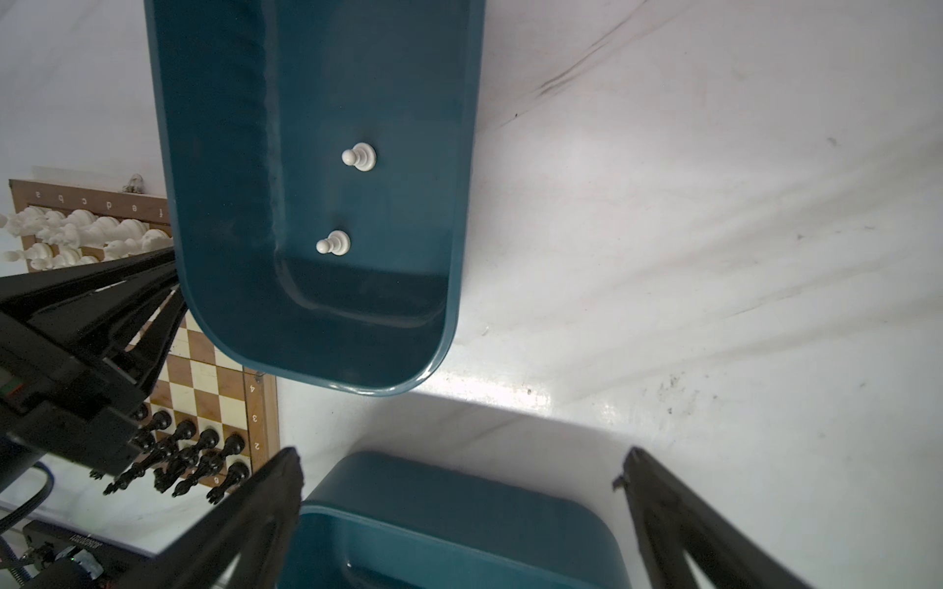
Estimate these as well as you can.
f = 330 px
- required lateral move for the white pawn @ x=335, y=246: left
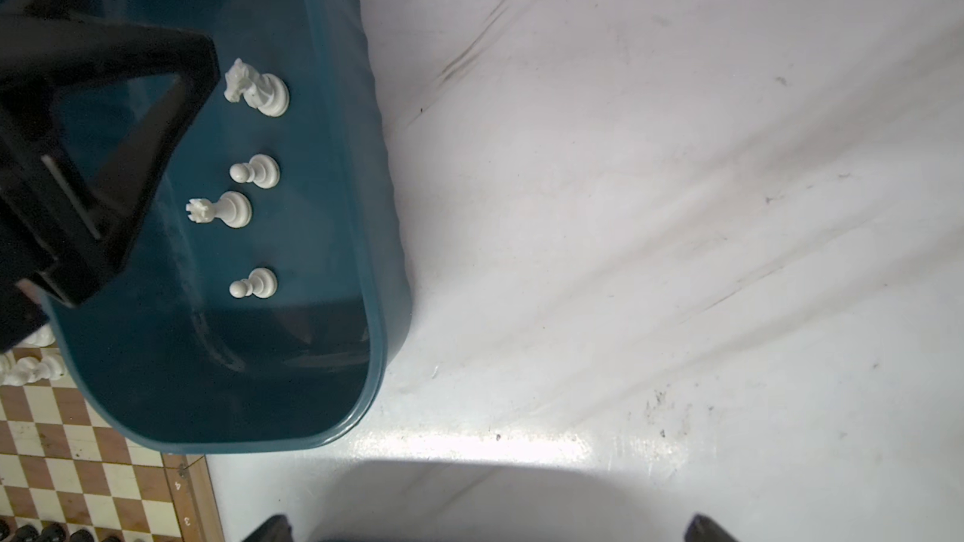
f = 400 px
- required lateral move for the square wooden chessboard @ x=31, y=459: left
